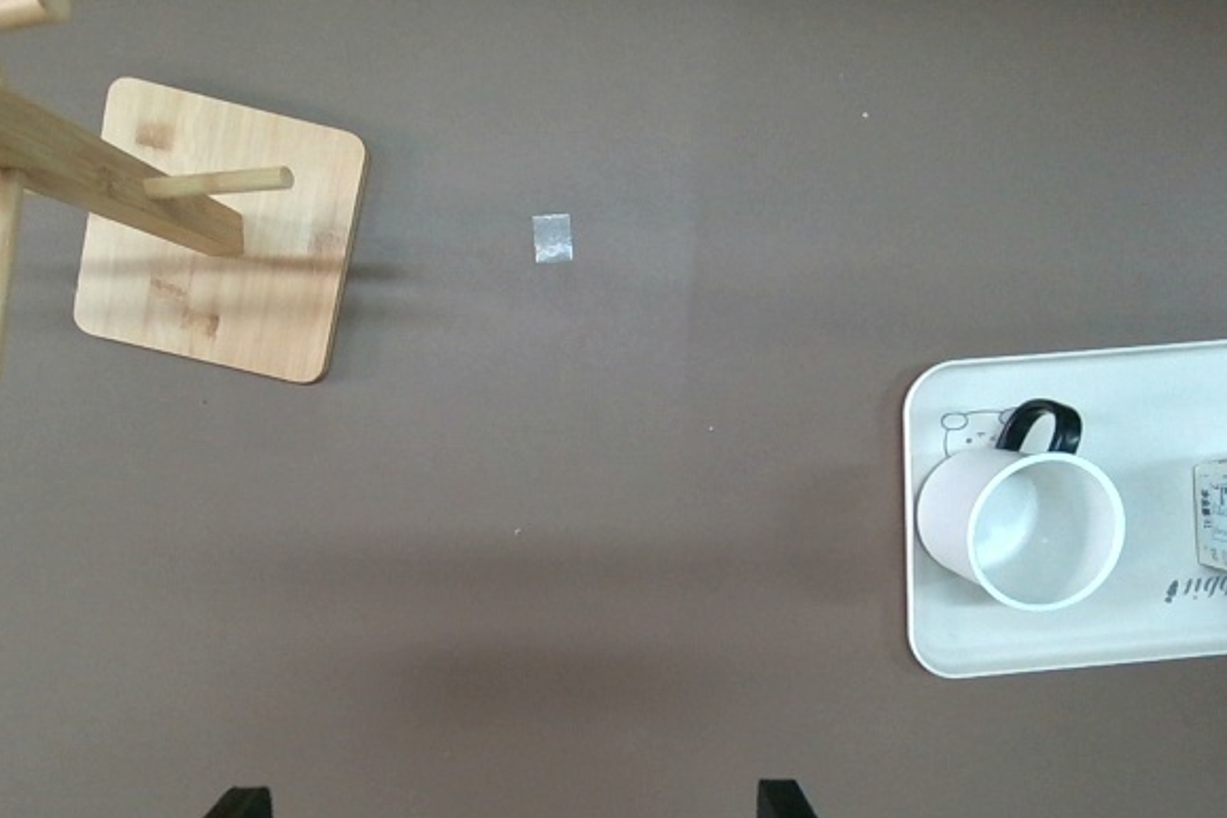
In the real world, how wide is the cup? I need it in centimetres. Leave out the unit. 10
Tell me how far into the scene the small white scrap at pixel (554, 249) sits, measured from the camera. I need it in centimetres. Leave out the unit. 53
Estimate the distance from the camera to the cup. I need it in centimetres. Leave out the unit. 57
